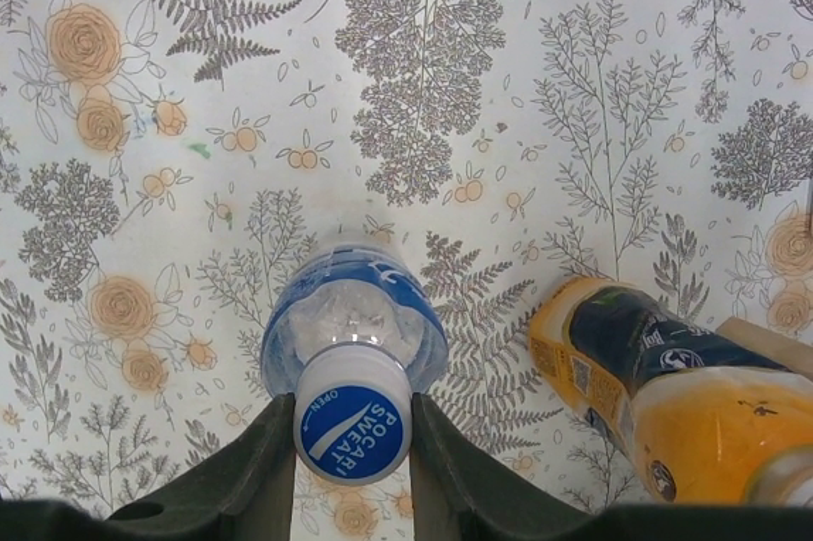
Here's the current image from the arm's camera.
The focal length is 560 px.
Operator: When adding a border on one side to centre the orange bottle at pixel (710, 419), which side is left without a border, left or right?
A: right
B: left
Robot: B: left
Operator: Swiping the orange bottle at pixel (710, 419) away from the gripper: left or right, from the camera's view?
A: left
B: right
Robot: B: right
